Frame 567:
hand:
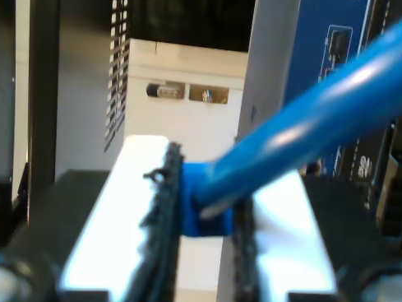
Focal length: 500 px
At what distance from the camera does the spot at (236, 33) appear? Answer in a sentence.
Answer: That's 9 feet.
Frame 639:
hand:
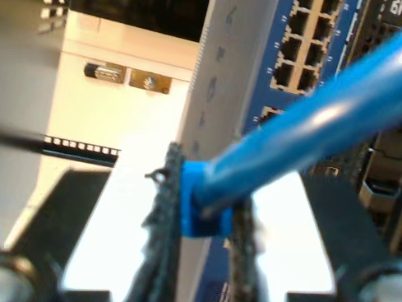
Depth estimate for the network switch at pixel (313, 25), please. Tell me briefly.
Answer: Roughly 1 foot.
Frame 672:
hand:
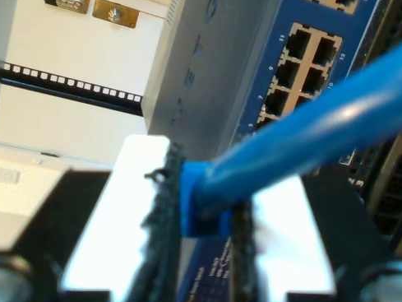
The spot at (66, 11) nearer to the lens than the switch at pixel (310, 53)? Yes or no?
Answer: No
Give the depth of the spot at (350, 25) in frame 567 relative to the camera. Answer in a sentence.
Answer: It's roughly 1 foot from the lens.
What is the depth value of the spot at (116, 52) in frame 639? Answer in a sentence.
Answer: It's roughly 9 feet from the lens.
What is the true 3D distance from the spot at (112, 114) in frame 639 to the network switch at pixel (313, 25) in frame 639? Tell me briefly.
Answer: Roughly 8 feet in a straight line.
